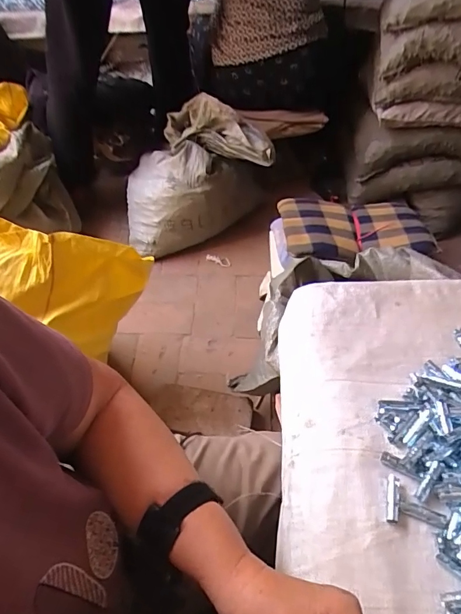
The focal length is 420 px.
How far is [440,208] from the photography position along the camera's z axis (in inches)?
56.16

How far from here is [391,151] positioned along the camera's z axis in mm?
1320

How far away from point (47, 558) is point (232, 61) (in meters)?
1.054

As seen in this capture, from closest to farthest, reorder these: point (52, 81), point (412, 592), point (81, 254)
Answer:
point (412, 592) → point (81, 254) → point (52, 81)

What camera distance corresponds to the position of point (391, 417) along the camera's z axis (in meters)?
0.442

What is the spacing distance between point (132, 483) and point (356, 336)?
30.0 cm

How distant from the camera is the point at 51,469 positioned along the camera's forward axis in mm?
302

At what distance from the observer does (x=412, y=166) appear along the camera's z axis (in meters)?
1.334

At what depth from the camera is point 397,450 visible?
0.424 m

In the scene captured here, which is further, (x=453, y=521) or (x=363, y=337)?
(x=363, y=337)

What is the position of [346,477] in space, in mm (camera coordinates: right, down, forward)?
(113, 166, 407)

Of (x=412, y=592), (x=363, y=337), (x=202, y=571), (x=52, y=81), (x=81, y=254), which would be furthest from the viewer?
(x=52, y=81)

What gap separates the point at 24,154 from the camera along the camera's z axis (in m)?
1.088

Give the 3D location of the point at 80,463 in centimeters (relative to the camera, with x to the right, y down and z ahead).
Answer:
(-13.3, 13.8, 37.1)

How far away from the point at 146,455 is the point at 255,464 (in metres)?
0.211

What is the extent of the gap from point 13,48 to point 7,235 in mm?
816

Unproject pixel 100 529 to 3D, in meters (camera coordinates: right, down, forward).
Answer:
(-0.110, 0.187, 0.354)

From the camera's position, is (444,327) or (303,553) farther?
(444,327)

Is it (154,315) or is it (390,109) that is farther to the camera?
(390,109)

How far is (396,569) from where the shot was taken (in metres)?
0.363

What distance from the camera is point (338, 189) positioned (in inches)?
57.90

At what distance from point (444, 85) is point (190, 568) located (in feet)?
4.365

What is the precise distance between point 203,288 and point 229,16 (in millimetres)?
645
